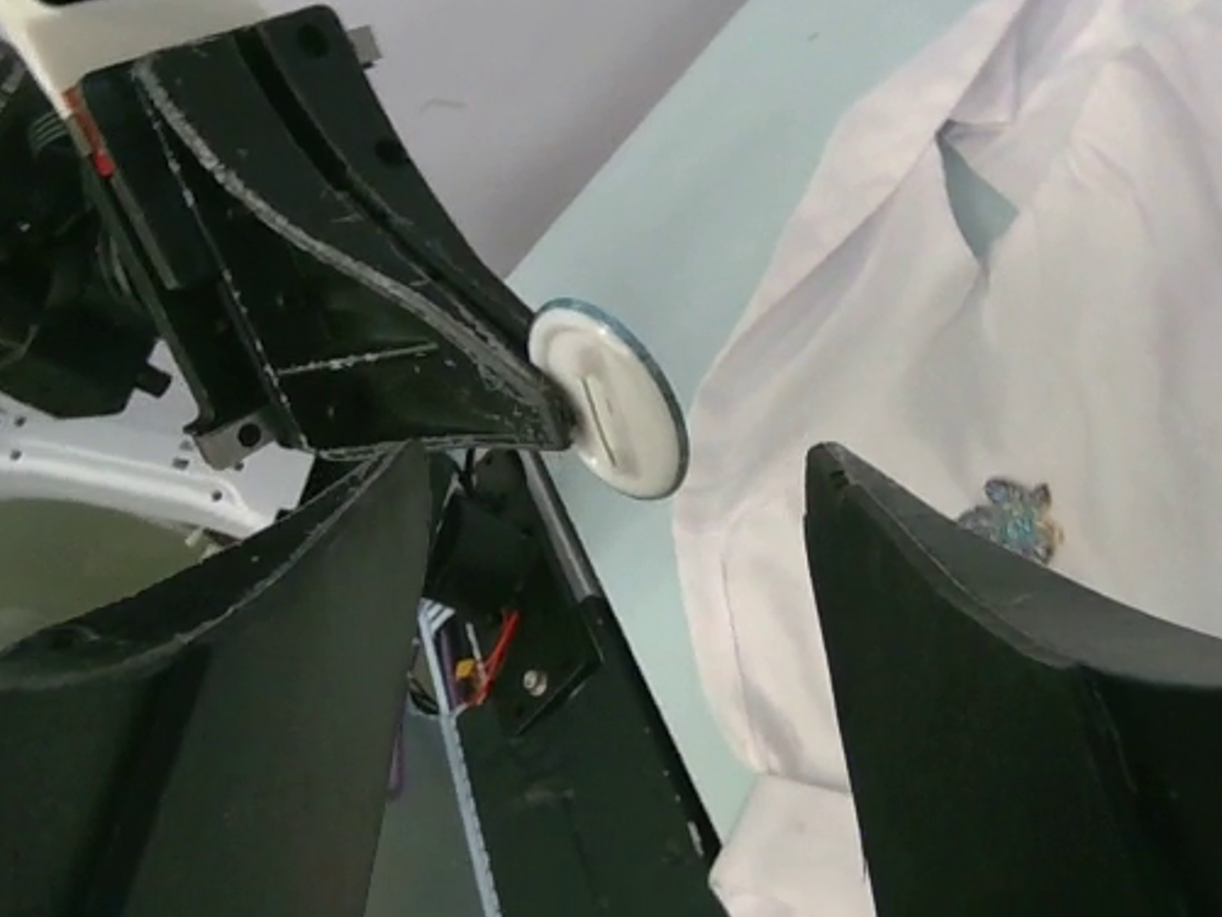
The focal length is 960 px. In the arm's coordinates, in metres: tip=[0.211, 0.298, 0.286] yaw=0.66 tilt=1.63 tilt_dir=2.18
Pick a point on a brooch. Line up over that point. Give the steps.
Brooch: pixel (608, 398)
Where the gripper would land: (1178, 838)
Error right in the image ≈ -0.012 m
Error up in the image ≈ 0.026 m
Image right, in the arm's axes = (cos(yaw), sin(yaw)) = (cos(0.66), sin(0.66)) = (0.790, 0.613)
Image up, in the arm's axes = (-sin(yaw), cos(yaw)) = (-0.613, 0.790)
Move = error right · image right + error up · image up = -0.012 · (0.790, 0.613) + 0.026 · (-0.613, 0.790) = (-0.025, 0.013) m
New position = tip + move = (0.211, 0.298) + (-0.025, 0.013) = (0.186, 0.311) m
Distance to move = √((-0.025)² + 0.013²) = 0.028 m
Lined up before the move (within 0.02 m)? 0.028 ≥ 0.02, so no
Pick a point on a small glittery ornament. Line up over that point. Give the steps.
Small glittery ornament: pixel (1018, 518)
Where the gripper would land: (1178, 838)
Error right in the image ≈ -0.014 m
Error up in the image ≈ 0.121 m
Image right, in the arm's axes = (cos(yaw), sin(yaw)) = (cos(0.66), sin(0.66)) = (0.790, 0.613)
Image up, in the arm's axes = (-sin(yaw), cos(yaw)) = (-0.613, 0.790)
Move = error right · image right + error up · image up = -0.014 · (0.790, 0.613) + 0.121 · (-0.613, 0.790) = (-0.085, 0.087) m
New position = tip + move = (0.211, 0.298) + (-0.085, 0.087) = (0.126, 0.385) m
Distance to move = √((-0.085)² + 0.087²) = 0.122 m
Lined up before the move (within 0.02 m)? 0.122 ≥ 0.02, so no
